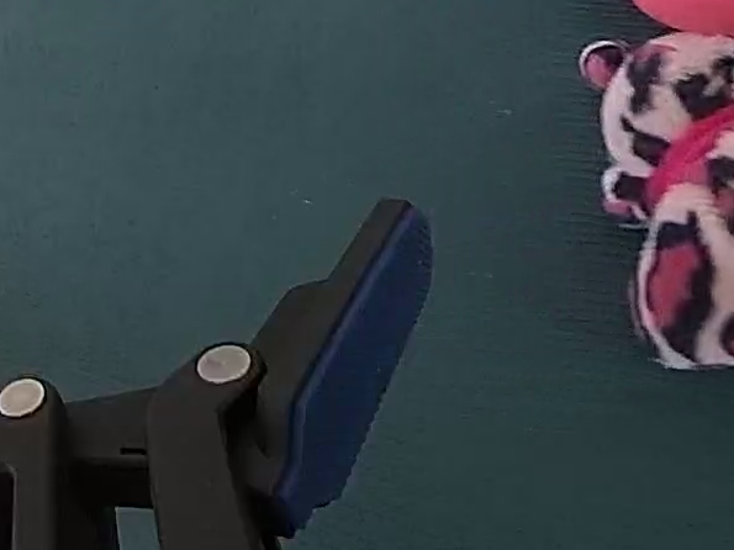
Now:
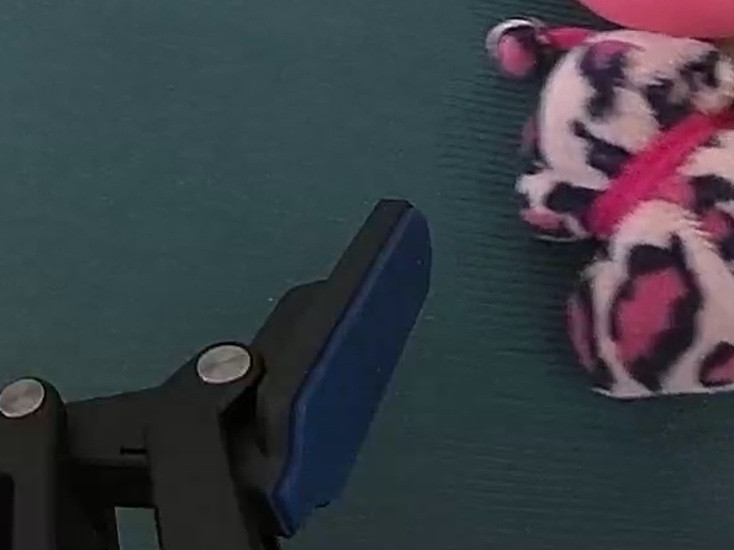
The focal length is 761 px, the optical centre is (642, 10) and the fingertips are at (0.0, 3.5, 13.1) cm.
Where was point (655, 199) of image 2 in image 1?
[683, 182]
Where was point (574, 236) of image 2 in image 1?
[640, 222]
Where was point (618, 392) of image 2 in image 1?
[668, 362]
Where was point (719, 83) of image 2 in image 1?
out of view
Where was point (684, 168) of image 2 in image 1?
[709, 152]
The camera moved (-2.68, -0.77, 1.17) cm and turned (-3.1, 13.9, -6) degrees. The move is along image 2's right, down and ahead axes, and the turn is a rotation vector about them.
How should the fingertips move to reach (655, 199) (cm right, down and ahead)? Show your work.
Match in image 1: (683, 182)
Lens distortion: small
Corrected for the turn = (683, 182) rotated by (3.1, -13.9, 6) degrees = (481, 136)
Disparity in x = 481 - 655 = -174 px
Pixels from centre = 481 - 642 = -161 px
Depth = (focal length * move right - pixels from centre * move ahead) / disparity = (761 * (-2.68) - (-161) * 1.17) / (-174) = (-2039.48 - (-188.37)) / (-174) = -1851.11 / (-174) = 10.6 cm
Right of the camera = (x - centre x) * depth / focal length = (655 - 642) * 10.6 / 761 = 0.2 cm
Down from the camera = (y - centre y) * depth / focal length = (199 - 10) * 10.6 / 761 = 2.6 cm
Offset = (right, down, depth) - fingertips = (0.2, 2.6, 10.6) - (0.0, 3.5, 13.1) = (0.2, -0.9, -2.5) cm
Between the fingers? maybe
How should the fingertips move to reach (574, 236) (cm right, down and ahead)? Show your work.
Match in image 1: (640, 222)
Lens distortion: small
Corrected for the turn = (640, 222) rotated by (3.1, -13.9, 6) degrees = (432, 173)
Disparity in x = 432 - 574 = -142 px
Pixels from centre = 432 - 642 = -210 px
Depth = (focal length * move right - pixels from centre * move ahead) / disparity = (761 * (-2.68) - (-210) * 1.17) / (-142) = (-2039.48 - (-245.7)) / (-142) = -1793.78 / (-142) = 12.6 cm
Right of the camera ≈ -1.2 cm
Down from the camera ≈ 3.9 cm
Offset = (right, down, depth) - fingertips = (-1.2, 3.9, 12.6) - (0.0, 3.5, 13.1) = (-1.2, 0.4, -0.5) cm
Between the fingers? yes
